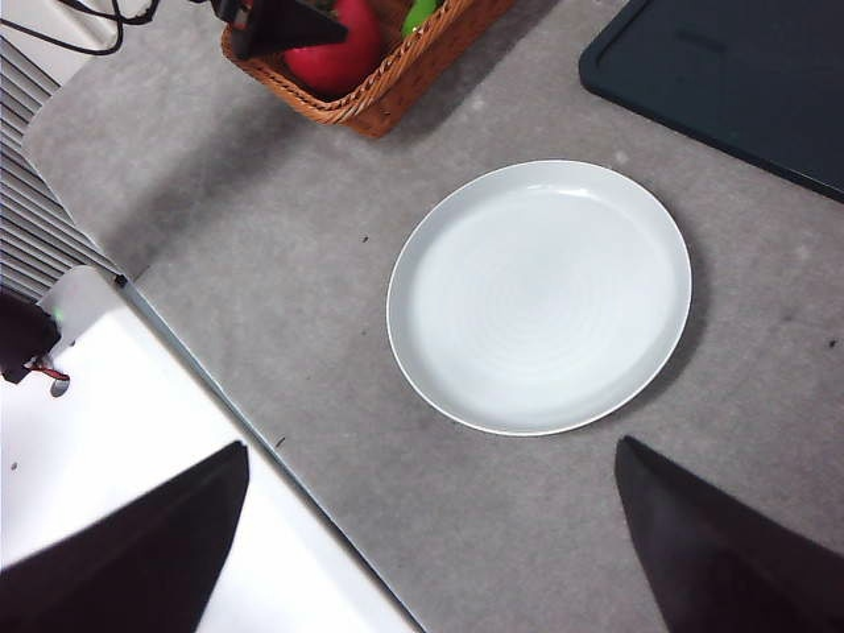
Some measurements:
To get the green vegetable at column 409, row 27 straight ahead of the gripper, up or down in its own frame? up
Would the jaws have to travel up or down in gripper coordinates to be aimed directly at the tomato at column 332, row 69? up
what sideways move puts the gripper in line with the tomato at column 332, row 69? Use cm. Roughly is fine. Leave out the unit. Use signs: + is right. -8
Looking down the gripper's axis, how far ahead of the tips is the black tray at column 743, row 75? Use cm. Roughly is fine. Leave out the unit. 31
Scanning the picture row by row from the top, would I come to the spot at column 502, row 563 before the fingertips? No
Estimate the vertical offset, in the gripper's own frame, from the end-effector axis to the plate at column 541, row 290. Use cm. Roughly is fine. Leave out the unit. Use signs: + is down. 5
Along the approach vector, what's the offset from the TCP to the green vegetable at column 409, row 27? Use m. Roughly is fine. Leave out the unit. 0.41
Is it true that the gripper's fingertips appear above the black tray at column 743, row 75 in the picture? No
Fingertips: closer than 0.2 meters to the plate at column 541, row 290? No
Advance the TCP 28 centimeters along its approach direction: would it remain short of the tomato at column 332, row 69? Yes
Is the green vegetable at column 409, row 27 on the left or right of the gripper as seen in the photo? left
